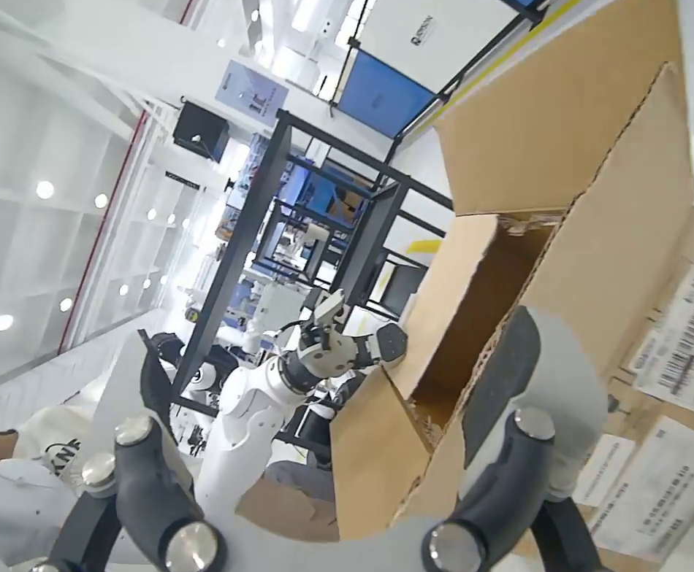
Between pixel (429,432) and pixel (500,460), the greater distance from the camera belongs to pixel (429,432).
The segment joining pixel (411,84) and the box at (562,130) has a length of 3.26 m.
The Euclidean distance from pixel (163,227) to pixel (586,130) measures 5.82 m.
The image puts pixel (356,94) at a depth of 3.47 m.
